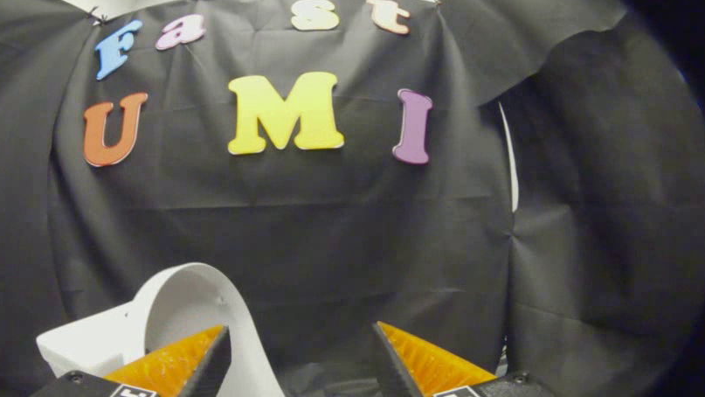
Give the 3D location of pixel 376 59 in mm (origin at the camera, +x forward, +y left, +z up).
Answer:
(981, -119, 625)

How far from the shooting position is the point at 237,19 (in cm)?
87.8

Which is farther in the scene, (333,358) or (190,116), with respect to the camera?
(333,358)

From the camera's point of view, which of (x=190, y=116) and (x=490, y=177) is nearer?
(x=190, y=116)

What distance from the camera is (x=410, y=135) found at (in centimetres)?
101.9

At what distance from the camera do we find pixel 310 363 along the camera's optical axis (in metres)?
1.008

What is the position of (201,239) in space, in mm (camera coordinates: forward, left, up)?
(870, 523, -158)

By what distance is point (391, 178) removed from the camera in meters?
1.031

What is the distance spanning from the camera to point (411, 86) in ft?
3.343

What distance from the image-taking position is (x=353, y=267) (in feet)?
3.365

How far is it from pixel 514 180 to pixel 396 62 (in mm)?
703

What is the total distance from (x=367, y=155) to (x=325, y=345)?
2.867ft

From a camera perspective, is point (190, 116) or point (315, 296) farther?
point (315, 296)

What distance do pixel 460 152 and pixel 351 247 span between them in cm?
60.2

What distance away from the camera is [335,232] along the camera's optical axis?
3.296ft

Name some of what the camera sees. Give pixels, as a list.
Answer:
- tank [85, 342]

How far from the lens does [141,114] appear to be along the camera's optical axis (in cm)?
78.4

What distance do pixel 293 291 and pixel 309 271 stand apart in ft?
0.358
